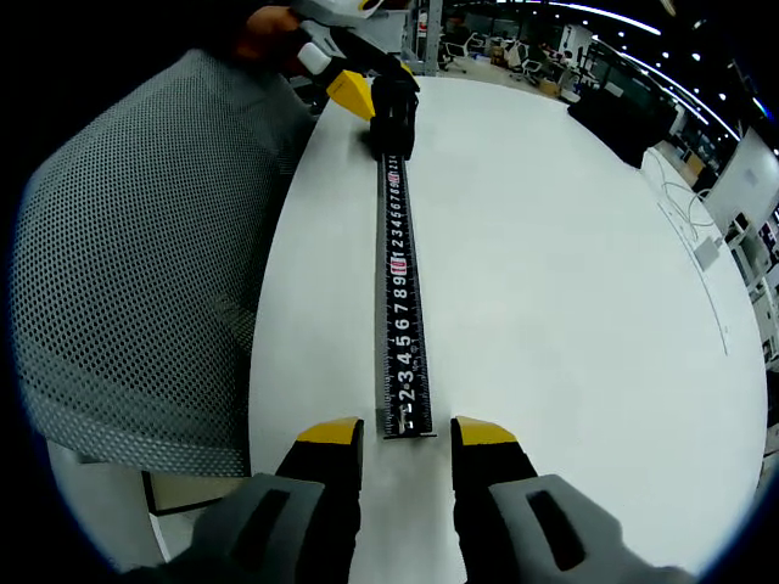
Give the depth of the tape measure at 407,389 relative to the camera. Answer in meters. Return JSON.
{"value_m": 0.131}

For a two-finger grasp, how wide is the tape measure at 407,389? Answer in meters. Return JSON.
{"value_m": 0.025}

